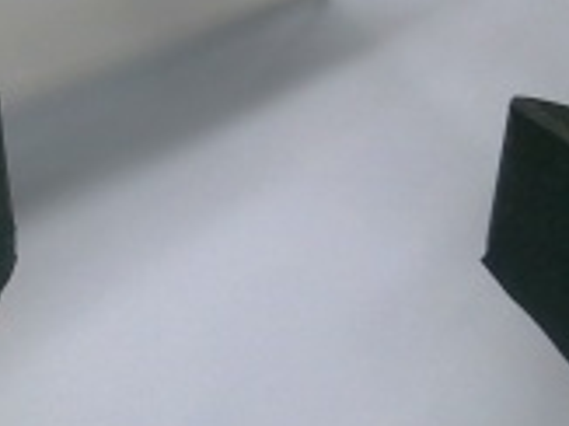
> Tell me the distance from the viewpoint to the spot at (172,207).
Approximately 0.31 m
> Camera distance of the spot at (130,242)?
Approximately 0.29 m
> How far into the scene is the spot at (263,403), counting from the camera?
Approximately 0.28 m
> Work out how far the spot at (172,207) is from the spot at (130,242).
Approximately 0.03 m
